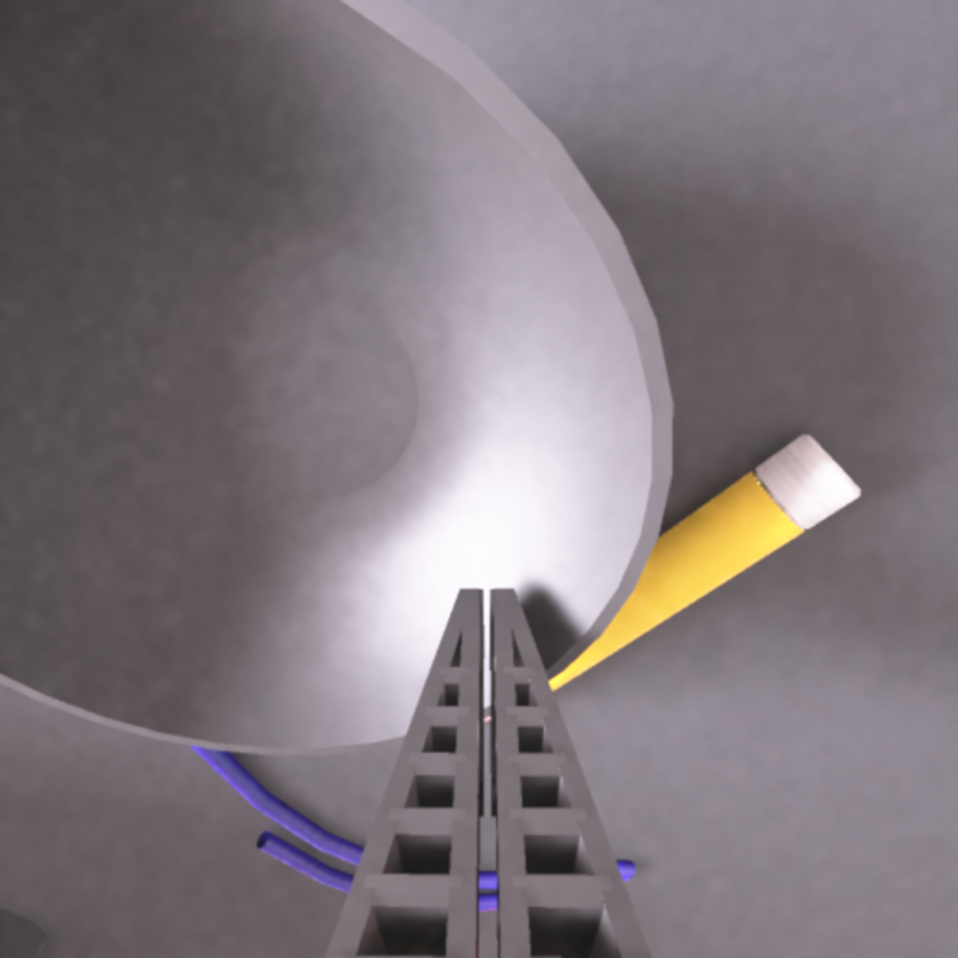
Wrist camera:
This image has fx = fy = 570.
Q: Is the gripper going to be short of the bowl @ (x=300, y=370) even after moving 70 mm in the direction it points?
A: nope
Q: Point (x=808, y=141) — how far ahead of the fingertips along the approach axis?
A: roughly 36 mm
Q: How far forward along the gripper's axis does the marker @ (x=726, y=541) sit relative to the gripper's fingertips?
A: roughly 18 mm
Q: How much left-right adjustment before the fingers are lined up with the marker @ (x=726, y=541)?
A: right: 55 mm
